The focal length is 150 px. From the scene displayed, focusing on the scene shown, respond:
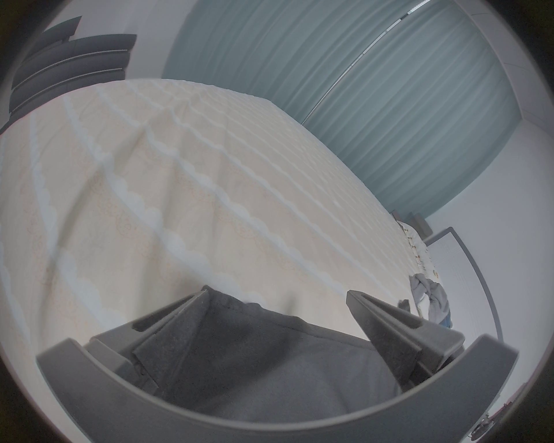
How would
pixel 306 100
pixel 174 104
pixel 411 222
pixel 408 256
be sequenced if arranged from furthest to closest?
pixel 411 222 > pixel 306 100 > pixel 408 256 > pixel 174 104

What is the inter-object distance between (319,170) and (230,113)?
305 millimetres

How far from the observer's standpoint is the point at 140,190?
0.355 feet

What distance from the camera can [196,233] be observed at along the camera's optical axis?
12.3cm

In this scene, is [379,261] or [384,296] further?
[379,261]

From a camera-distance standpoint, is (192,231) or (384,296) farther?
(384,296)

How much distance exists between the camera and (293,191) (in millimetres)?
265

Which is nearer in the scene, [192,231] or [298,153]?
[192,231]

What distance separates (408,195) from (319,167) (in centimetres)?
146.0

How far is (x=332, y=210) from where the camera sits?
0.32 meters

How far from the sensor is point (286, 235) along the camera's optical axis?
189 millimetres

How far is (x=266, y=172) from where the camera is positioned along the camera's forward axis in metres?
0.25

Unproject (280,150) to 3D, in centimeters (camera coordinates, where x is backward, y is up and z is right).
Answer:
(-35.5, 18.0, 1.1)

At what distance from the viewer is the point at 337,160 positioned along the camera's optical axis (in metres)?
0.83

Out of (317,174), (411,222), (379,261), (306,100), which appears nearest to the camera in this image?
(379,261)

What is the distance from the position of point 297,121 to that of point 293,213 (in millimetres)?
1257

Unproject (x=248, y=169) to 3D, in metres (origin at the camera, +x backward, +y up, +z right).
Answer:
(-0.224, 0.081, -0.044)

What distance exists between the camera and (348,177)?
69.0 centimetres

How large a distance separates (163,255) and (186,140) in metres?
0.17

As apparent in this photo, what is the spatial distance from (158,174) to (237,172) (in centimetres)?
10.6

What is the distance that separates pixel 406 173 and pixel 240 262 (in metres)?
1.69

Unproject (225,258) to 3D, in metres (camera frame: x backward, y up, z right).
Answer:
(-0.127, -0.033, -0.045)

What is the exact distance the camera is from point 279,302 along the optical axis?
132mm
